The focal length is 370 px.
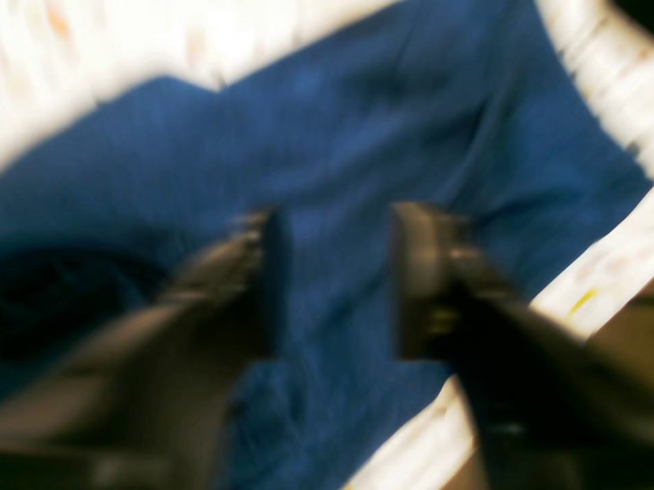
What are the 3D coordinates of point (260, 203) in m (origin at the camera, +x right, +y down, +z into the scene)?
(-0.032, -0.020, 0.182)

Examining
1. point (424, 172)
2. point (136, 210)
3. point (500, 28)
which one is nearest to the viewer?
point (136, 210)

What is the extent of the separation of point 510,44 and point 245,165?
19.4 centimetres

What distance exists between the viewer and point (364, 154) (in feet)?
0.654

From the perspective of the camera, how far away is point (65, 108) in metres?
0.181

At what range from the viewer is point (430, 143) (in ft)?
0.682

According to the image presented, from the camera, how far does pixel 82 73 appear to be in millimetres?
185

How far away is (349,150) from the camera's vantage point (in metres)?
0.200

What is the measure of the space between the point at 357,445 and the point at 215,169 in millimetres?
156

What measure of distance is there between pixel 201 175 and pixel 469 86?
6.61 inches

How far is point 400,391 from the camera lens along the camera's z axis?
19.1cm

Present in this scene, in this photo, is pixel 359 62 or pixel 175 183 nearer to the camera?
pixel 175 183

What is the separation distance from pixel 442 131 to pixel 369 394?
0.497 feet

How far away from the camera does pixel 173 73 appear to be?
193 mm

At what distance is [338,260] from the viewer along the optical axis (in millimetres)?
186

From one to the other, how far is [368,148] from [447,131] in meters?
0.050

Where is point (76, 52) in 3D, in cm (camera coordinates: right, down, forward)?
(-12.1, -9.4, 18.6)

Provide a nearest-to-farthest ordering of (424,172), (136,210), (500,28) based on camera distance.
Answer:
(136,210)
(424,172)
(500,28)

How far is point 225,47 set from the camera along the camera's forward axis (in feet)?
0.655

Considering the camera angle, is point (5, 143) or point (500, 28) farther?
point (500, 28)

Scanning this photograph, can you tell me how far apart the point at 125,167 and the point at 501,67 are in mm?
228

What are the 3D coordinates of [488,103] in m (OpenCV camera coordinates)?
(0.102, -0.089, 0.228)
